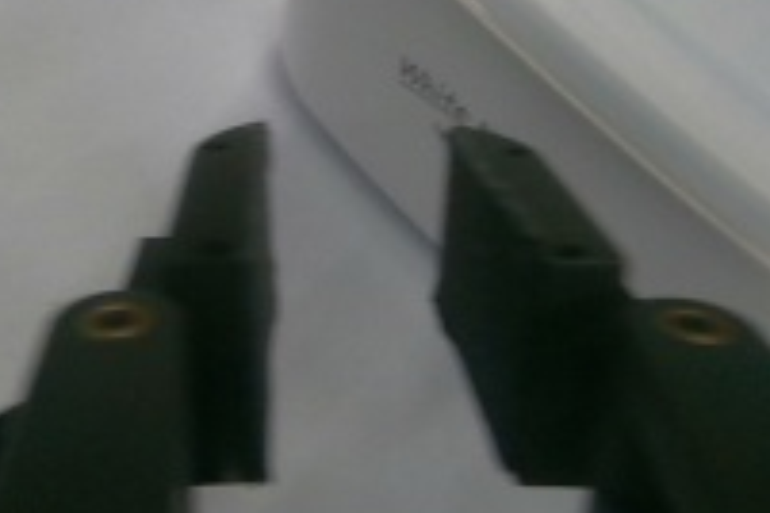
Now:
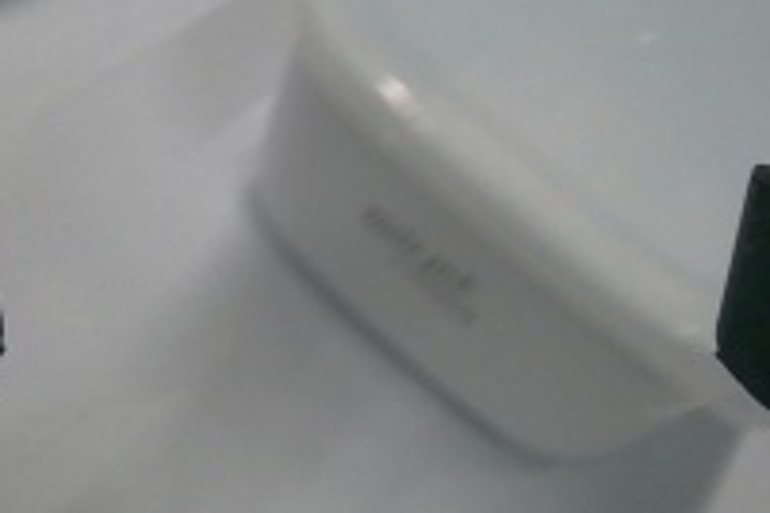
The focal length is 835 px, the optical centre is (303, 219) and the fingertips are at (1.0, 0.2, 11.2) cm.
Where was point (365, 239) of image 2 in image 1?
[399, 99]
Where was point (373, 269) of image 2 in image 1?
[411, 147]
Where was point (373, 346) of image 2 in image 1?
[408, 239]
